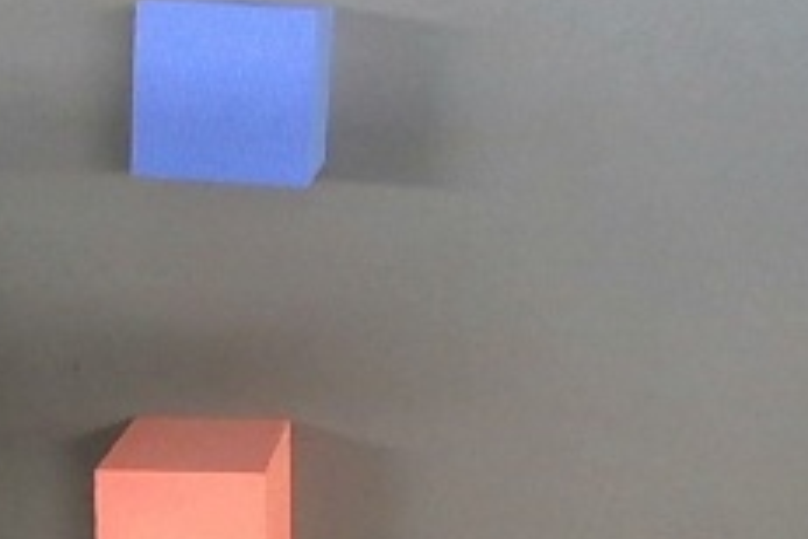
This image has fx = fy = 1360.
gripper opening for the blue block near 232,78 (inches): 2.5
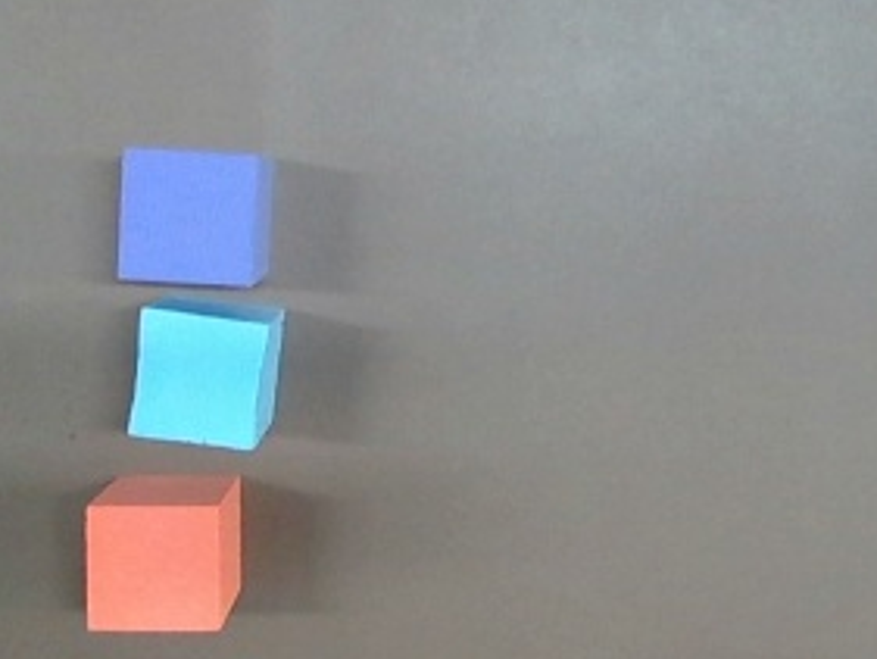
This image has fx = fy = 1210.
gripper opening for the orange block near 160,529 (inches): 2.7
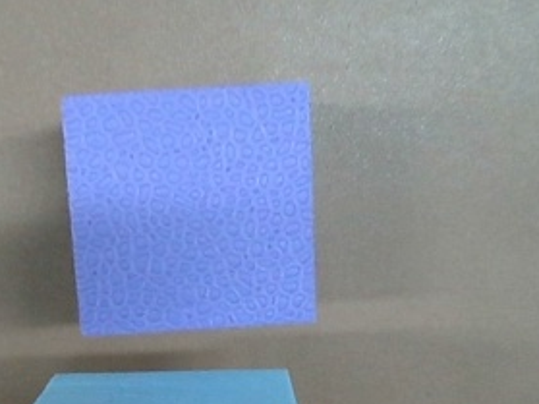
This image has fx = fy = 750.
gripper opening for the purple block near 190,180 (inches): 2.3
